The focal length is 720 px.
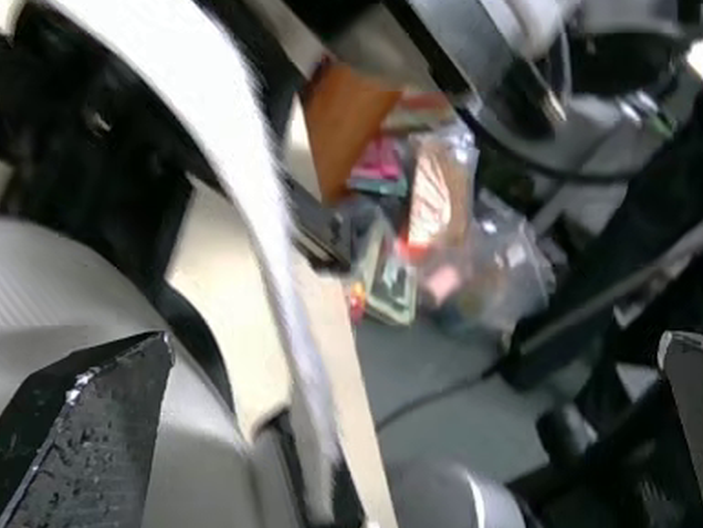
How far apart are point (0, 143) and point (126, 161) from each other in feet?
0.103

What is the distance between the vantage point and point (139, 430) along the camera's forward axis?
0.290 feet

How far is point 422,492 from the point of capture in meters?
0.376

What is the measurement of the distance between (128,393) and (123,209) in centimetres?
6.0

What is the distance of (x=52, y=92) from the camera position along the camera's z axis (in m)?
0.141

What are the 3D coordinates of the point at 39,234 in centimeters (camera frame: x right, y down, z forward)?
(-5.0, -0.5, 11.5)

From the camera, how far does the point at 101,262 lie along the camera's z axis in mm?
123

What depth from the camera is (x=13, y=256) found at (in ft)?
0.357

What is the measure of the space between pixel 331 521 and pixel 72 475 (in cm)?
4.4

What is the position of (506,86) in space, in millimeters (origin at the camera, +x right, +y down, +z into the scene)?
(28, -31, 130)

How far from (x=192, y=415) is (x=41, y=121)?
66mm

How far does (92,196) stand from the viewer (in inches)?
5.19

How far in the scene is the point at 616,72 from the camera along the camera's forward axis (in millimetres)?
293

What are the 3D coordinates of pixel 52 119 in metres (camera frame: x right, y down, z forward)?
(-0.057, -0.027, 0.137)

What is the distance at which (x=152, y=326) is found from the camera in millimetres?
125

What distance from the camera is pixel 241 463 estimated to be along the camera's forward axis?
11.6cm

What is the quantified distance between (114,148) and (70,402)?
0.077 meters

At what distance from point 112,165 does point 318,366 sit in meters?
0.064
